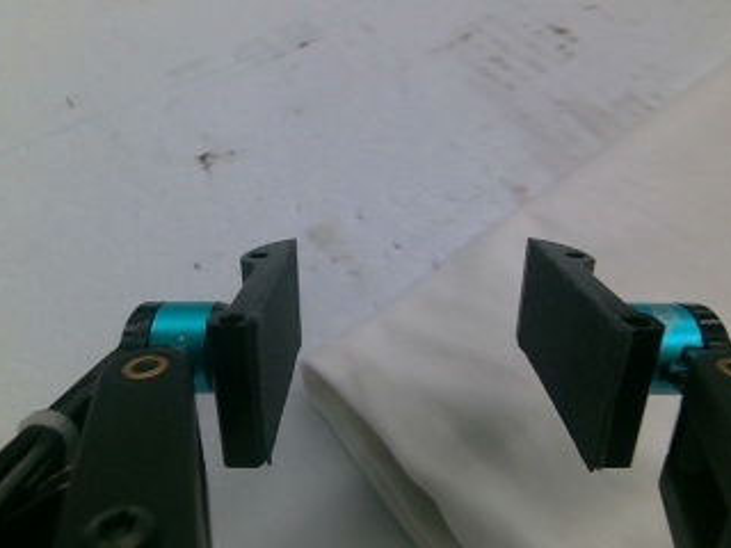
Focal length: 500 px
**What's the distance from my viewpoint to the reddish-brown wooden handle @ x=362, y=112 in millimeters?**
not in the image

**What's the as-the-crow-flies distance from the cloth @ x=686, y=172 to pixel x=231, y=55 in millimeters?**
roughly 190 millimeters

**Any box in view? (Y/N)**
N

